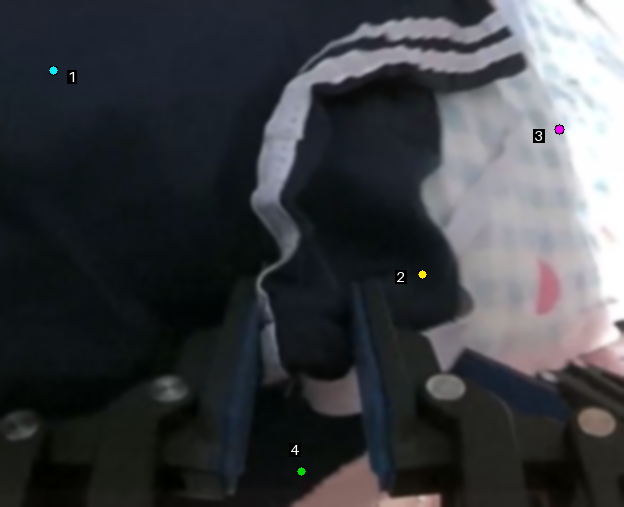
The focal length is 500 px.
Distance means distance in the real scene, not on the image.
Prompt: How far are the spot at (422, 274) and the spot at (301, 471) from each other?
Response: 0.066 meters

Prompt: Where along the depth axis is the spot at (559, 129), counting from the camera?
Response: 0.332 meters

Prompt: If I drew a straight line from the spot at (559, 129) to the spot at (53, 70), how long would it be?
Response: 0.346 meters

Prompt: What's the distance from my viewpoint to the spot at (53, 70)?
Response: 0.090 meters

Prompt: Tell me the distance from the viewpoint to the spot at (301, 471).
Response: 0.122 meters

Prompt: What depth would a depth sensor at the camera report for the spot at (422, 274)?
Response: 0.146 meters

